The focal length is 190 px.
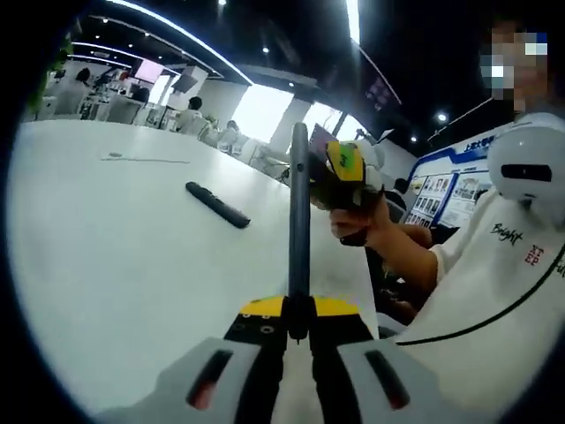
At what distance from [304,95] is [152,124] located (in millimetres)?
4226

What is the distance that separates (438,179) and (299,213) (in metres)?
3.302

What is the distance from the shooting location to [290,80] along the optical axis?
3.815 metres

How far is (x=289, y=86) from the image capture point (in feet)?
13.556

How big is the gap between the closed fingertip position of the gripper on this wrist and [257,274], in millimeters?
99

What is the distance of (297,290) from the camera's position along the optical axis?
11.5 centimetres

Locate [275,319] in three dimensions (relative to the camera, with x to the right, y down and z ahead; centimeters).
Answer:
(-0.9, 5.1, 8.0)

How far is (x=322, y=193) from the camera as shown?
0.700 ft

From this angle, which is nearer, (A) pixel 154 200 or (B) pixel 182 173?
(A) pixel 154 200

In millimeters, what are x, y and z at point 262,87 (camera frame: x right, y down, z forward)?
(-945, -3721, 4470)

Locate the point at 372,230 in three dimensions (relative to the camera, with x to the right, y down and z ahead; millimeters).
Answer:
(112, 24, 252)

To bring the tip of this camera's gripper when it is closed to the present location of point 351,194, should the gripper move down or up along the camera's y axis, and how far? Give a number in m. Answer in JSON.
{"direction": "up", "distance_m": 0.074}

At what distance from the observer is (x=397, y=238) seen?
0.879 feet

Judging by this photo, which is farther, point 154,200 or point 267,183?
point 267,183

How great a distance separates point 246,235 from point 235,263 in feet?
0.263

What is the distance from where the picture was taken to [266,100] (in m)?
4.503

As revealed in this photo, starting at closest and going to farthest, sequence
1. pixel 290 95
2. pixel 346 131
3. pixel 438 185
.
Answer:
1. pixel 438 185
2. pixel 346 131
3. pixel 290 95

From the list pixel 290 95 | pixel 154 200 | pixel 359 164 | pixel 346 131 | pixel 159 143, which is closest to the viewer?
pixel 359 164

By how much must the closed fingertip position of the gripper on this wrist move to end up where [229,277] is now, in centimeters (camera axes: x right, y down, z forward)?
(-6.7, 1.7, 5.7)

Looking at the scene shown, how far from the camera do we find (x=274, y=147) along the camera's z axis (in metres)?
4.657

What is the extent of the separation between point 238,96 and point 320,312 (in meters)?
5.972

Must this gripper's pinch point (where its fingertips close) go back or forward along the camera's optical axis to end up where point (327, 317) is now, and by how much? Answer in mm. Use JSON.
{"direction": "back", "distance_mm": 43}

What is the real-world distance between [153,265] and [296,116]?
200.61 inches

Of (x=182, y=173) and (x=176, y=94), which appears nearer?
(x=182, y=173)

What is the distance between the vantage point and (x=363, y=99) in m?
0.834

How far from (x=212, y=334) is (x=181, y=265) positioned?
3.14 inches

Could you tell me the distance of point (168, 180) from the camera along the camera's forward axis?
0.997ft
